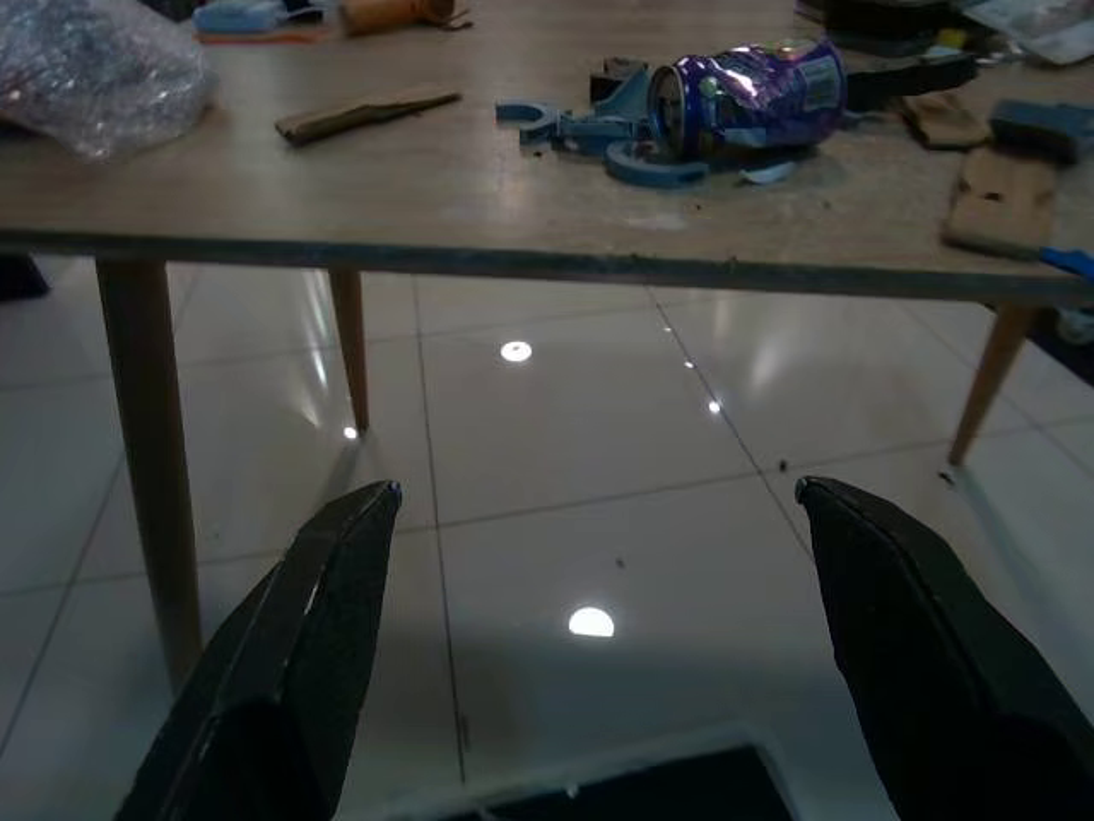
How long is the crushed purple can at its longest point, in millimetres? around 115 mm
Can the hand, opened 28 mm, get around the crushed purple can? no
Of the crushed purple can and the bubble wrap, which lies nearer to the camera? the crushed purple can
